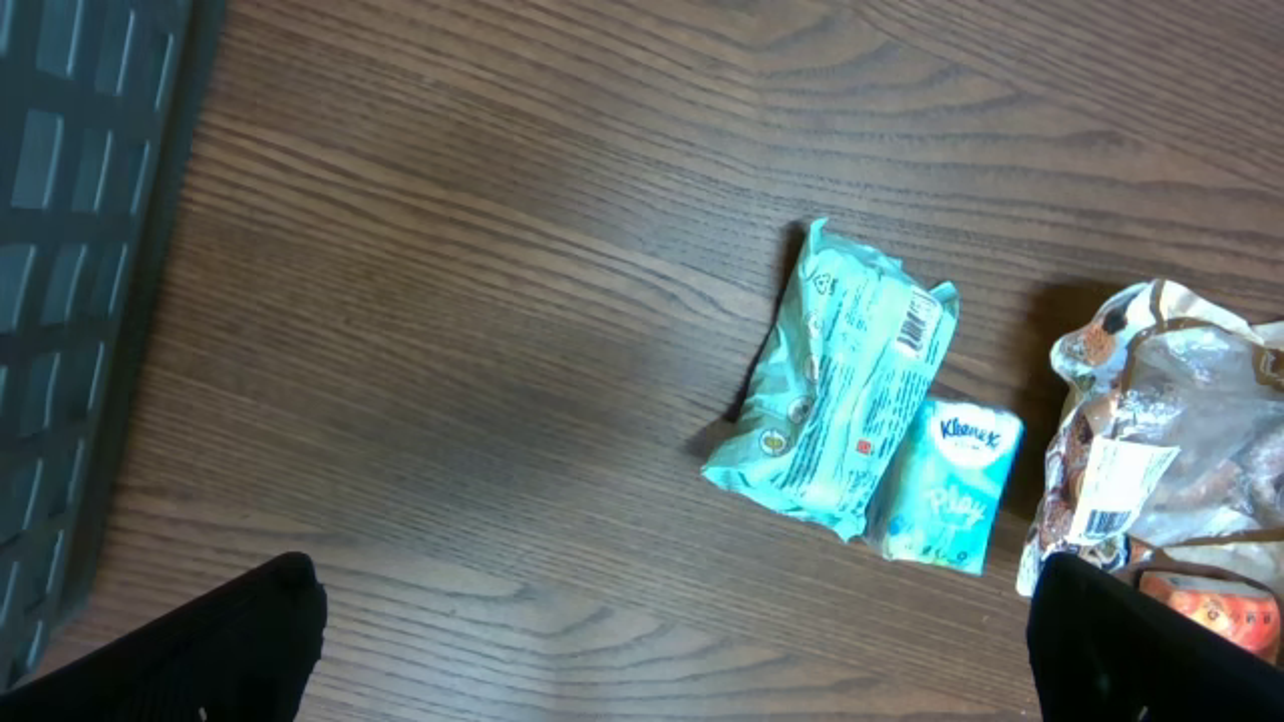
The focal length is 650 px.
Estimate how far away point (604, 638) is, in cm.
31.2
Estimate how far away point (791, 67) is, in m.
0.281
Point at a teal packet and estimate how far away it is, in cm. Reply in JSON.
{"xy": [863, 331], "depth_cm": 27.3}
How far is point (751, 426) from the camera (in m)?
0.279
